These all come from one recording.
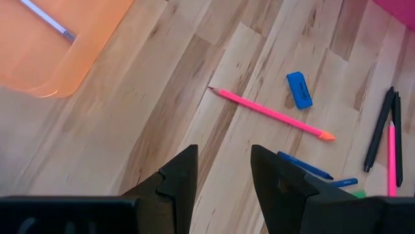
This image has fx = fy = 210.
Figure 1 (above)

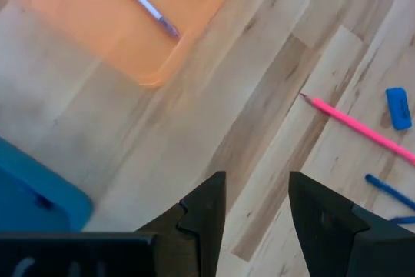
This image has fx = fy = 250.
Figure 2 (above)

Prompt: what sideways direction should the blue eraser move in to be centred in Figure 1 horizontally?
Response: left

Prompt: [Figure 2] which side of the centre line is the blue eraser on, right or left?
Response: right

